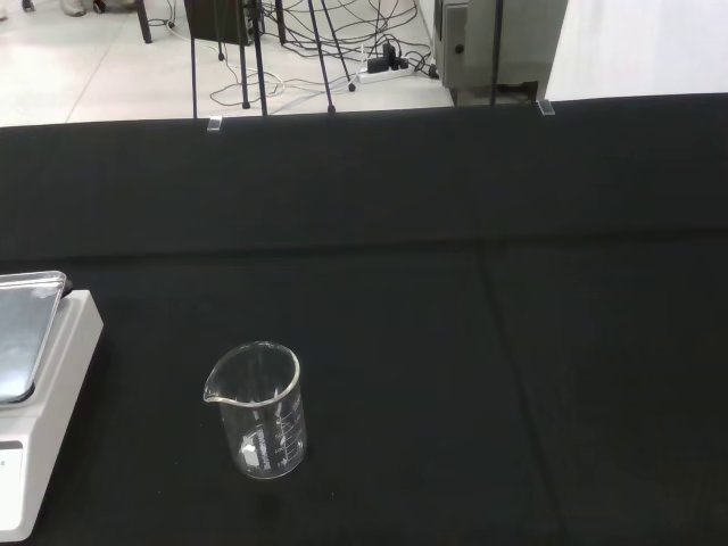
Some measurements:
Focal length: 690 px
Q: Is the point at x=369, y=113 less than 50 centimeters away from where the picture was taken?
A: No.
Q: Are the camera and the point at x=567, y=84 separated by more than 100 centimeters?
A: Yes.
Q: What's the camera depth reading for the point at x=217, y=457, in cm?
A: 59.0 centimeters.
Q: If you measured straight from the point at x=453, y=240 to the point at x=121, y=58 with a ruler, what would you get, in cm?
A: 270.2 centimeters.
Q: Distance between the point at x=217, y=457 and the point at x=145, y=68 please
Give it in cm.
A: 272.4 centimeters.
